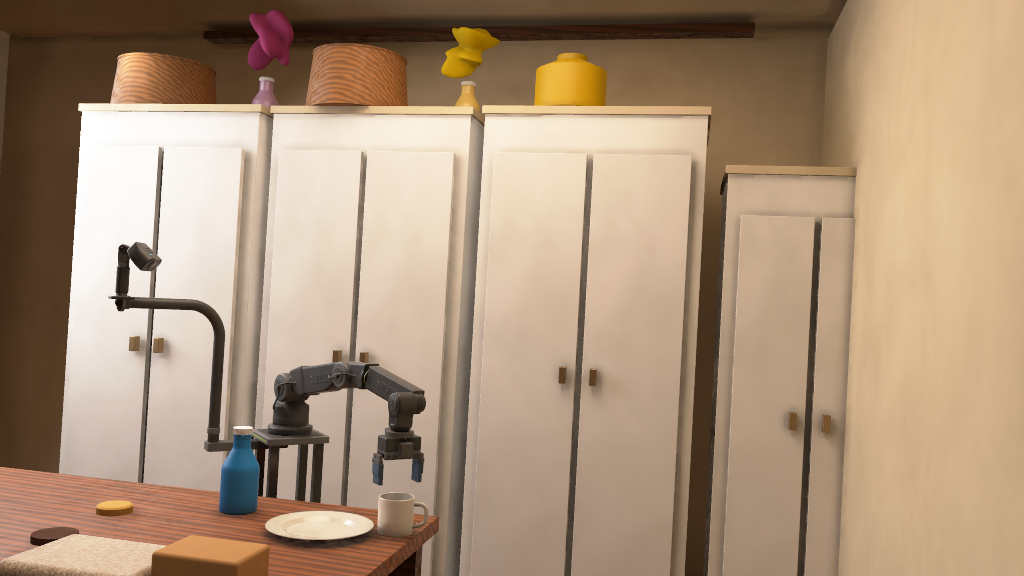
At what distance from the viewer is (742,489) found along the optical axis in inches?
114.80

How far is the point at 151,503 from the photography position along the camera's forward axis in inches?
87.37

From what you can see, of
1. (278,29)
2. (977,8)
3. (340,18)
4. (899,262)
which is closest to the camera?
(977,8)

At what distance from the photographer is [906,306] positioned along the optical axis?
212.6cm

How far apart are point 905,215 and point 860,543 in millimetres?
1019

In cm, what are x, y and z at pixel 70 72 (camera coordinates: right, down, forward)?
(-248.0, -121.0, 468.3)

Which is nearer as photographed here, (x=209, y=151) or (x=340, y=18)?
(x=209, y=151)

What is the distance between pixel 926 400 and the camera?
6.254 ft

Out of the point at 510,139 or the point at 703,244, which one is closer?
the point at 510,139

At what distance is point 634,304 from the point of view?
9.752 feet

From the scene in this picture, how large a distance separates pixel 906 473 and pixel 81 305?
10.195 ft

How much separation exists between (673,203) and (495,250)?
666mm

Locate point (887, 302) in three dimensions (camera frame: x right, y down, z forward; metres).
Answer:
(1.051, 0.041, 2.334)

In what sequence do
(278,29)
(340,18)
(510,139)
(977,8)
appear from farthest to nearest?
1. (340,18)
2. (278,29)
3. (510,139)
4. (977,8)

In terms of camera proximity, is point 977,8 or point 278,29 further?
point 278,29

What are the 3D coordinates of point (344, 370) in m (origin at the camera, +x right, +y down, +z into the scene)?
(-0.461, 0.227, 2.295)

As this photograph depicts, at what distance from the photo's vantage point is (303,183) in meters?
3.275

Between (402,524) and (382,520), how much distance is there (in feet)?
0.165

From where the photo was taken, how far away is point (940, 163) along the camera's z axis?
74.53 inches

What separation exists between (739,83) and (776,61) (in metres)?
0.192

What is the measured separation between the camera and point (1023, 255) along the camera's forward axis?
1.390 meters

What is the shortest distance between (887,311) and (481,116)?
1682 mm

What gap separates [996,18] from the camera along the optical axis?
1577 mm
